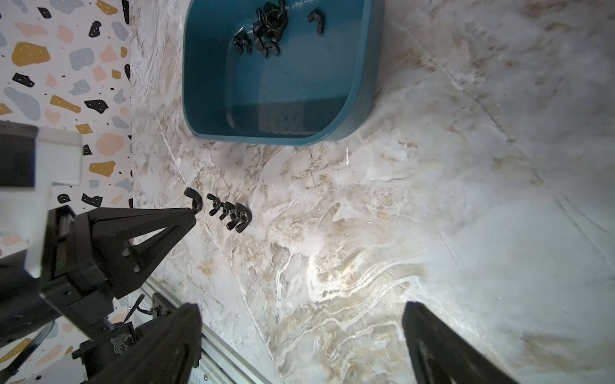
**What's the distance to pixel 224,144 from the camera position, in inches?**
13.3 inches, roughly.

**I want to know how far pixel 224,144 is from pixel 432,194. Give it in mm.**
Close to 288 millimeters.

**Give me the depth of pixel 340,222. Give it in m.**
Approximately 0.229 meters.

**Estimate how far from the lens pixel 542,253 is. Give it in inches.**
Looks like 5.7 inches.

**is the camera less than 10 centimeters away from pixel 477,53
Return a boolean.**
false

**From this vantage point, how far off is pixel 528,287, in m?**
It's 0.149 meters away.

